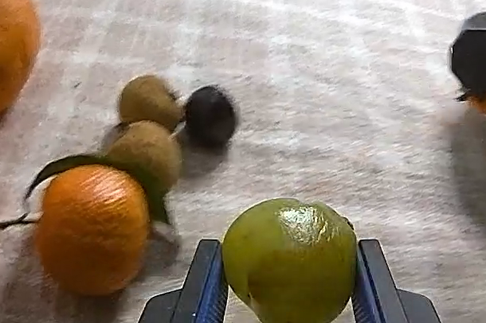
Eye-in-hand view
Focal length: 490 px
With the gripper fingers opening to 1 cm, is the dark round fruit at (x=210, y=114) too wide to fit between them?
yes

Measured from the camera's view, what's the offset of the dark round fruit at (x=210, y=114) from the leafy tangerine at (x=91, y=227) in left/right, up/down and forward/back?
right 2.2 cm / up 3.2 cm / forward 7.1 cm

